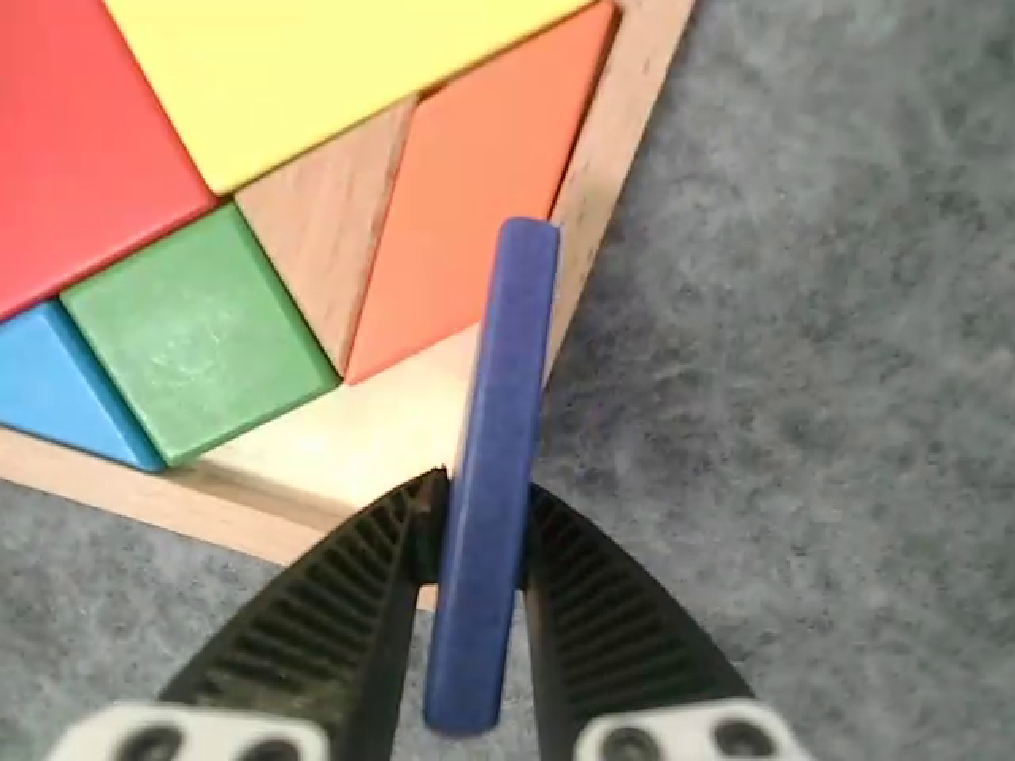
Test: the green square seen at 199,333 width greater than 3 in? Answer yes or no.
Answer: no
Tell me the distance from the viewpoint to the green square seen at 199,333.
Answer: 0.128 m
